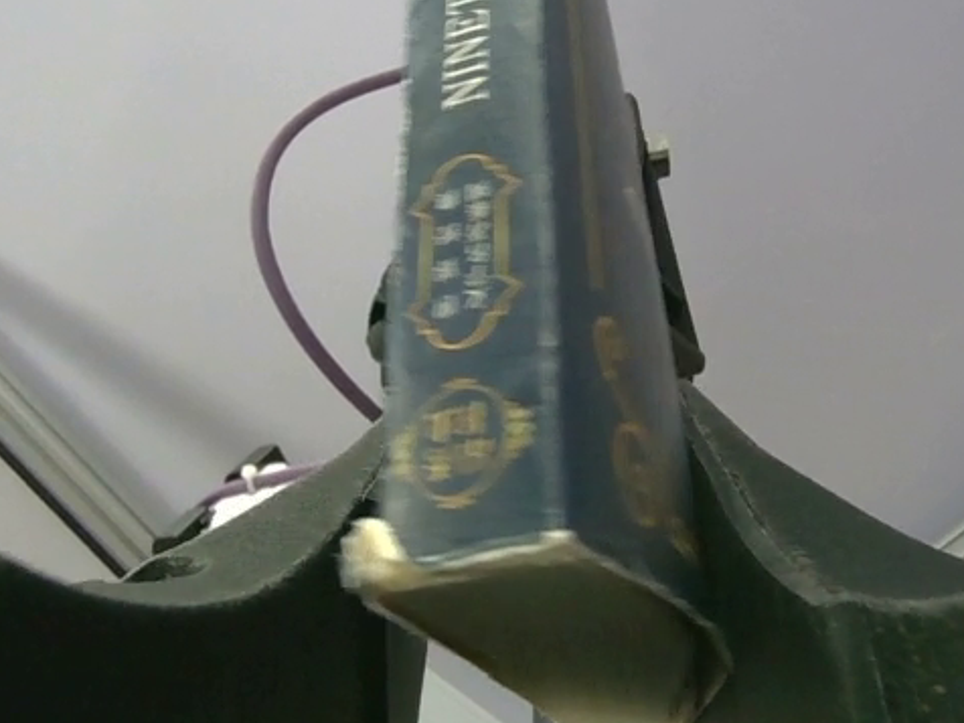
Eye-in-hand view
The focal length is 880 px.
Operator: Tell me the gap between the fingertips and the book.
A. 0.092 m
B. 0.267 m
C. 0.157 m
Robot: A
